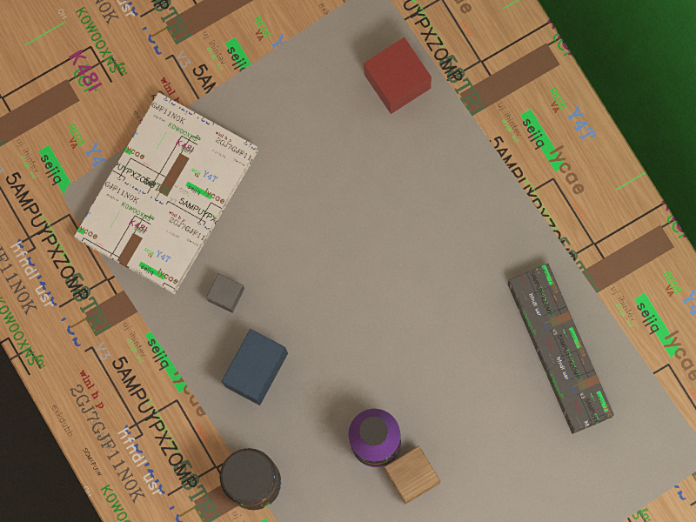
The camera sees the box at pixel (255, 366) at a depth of 259 centimetres.
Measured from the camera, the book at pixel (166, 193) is 266 centimetres away.
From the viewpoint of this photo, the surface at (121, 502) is 262 centimetres away.
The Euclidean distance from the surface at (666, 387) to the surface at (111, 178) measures 67 centimetres.
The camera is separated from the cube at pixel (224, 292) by 263 centimetres.
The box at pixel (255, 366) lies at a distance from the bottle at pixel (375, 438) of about 18 centimetres.
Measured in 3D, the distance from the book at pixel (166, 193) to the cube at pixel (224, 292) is 13 centimetres.
